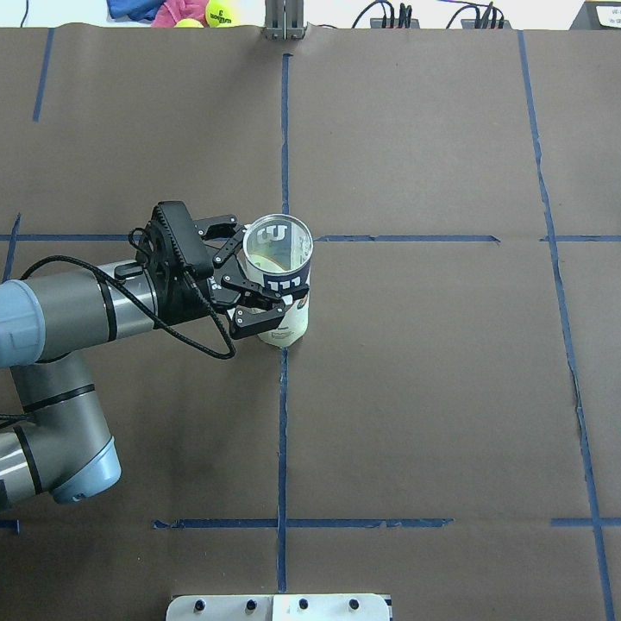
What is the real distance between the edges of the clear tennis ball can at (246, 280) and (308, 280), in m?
0.070
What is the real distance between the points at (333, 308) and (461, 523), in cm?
32.7
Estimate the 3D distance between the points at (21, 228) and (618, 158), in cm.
92.5
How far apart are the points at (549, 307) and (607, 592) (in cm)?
37.0
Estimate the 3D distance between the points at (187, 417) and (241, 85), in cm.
55.1
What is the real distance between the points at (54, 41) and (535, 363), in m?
0.928
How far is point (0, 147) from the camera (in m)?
0.945
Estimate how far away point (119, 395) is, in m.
0.816
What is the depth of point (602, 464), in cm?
78.7
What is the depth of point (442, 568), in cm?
73.8
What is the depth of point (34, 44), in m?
1.024
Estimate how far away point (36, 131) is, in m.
0.961
